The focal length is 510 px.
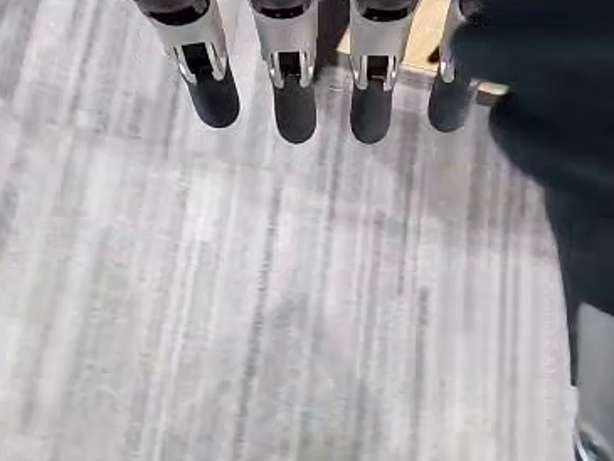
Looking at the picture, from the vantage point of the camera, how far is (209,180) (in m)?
0.587

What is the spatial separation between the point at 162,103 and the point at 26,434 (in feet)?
1.197

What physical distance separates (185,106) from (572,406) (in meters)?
0.601

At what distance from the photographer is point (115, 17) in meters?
0.607

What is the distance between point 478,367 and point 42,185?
20.76 inches

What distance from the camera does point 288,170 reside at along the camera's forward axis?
2.013 ft

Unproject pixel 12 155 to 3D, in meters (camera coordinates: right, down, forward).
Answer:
(-0.295, -0.075, 0.543)

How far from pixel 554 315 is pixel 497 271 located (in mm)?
98

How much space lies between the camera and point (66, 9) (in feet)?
1.955

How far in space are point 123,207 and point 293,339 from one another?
9.04 inches

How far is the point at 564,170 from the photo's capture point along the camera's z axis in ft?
0.228

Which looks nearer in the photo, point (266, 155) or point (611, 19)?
point (611, 19)

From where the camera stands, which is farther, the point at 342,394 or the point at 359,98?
the point at 342,394

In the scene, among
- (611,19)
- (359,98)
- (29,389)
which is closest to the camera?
(611,19)

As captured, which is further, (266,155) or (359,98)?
(266,155)

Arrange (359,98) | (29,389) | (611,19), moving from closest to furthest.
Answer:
(611,19) < (359,98) < (29,389)

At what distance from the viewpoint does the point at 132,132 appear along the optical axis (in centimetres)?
57.9

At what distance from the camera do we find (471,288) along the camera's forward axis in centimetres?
63.1

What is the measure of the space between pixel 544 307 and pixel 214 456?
1.479 ft

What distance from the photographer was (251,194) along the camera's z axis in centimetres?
59.5

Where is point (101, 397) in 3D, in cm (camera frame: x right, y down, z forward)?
(-20.0, 16.4, 50.6)

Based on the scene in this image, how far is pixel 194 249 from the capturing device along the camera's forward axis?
1.848 feet

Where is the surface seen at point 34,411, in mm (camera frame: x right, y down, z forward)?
(-255, 171, 491)
